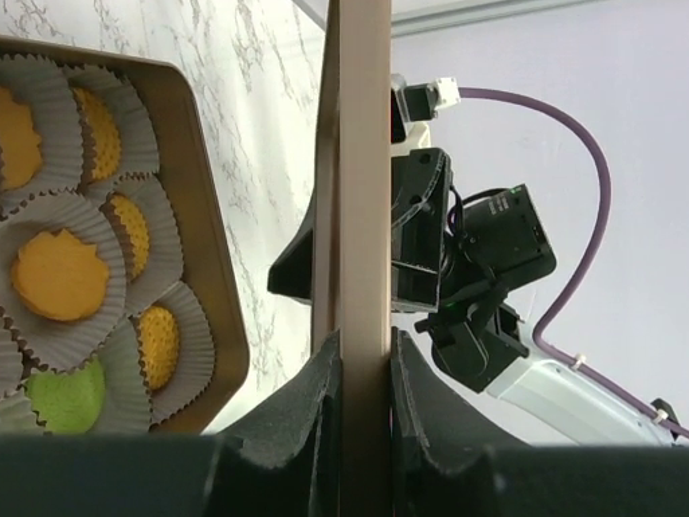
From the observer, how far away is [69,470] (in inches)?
1.33

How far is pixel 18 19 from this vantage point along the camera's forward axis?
0.856 ft

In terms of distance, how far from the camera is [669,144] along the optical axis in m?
0.752

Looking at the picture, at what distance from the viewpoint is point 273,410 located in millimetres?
87

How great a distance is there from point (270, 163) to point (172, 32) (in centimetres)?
16.9

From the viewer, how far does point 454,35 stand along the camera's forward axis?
830mm

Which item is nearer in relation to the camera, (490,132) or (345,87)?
(345,87)

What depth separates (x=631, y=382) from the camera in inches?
31.40

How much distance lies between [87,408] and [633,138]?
795 millimetres

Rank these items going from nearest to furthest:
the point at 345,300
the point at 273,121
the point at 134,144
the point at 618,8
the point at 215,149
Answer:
the point at 345,300
the point at 134,144
the point at 215,149
the point at 273,121
the point at 618,8

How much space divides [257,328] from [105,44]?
25.0cm

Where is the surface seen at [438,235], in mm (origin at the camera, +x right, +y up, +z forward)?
(58, 14, 323)

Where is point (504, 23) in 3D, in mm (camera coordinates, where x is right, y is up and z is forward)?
(247, 363, 806)

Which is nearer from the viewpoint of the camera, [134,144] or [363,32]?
[363,32]

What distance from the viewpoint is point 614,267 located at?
2.594 feet

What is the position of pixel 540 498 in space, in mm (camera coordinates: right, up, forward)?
(12, -15, 31)

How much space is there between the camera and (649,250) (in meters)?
0.772

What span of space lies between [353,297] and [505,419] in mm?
833

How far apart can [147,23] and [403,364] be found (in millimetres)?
339

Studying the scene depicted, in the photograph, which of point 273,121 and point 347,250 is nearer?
point 347,250

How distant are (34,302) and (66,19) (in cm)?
15.9

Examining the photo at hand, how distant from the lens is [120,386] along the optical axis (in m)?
0.270

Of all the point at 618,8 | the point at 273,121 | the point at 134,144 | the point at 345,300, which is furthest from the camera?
the point at 618,8
